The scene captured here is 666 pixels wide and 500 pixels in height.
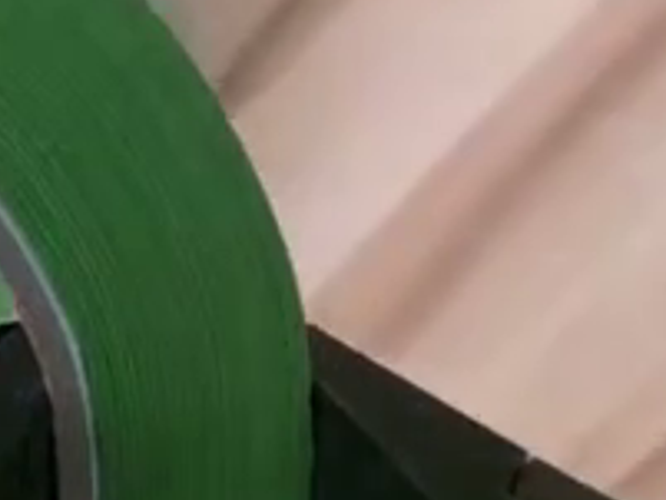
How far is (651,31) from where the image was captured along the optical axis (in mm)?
258

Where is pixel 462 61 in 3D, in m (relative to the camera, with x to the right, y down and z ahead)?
(0.028, -0.044, 0.259)

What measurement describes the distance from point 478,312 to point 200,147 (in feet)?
0.691

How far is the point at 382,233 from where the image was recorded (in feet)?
0.906

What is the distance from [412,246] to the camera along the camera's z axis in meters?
0.278

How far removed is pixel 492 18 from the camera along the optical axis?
0.255 metres

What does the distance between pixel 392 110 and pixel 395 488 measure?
0.191 metres

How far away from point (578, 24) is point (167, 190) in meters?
0.193

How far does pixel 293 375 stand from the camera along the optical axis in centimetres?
8.9

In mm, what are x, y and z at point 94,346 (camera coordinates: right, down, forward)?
(-19, 8, 83)

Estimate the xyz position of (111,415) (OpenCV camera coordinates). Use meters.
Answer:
(-0.018, 0.013, 0.085)

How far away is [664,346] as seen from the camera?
0.290 m

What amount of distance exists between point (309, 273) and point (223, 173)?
19.9cm

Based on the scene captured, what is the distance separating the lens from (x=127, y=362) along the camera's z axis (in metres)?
0.084

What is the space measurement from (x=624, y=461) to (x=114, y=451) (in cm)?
23.8

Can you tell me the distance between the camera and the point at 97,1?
75mm

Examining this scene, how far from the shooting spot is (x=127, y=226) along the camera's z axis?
8.1cm

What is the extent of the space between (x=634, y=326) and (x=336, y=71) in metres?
0.097
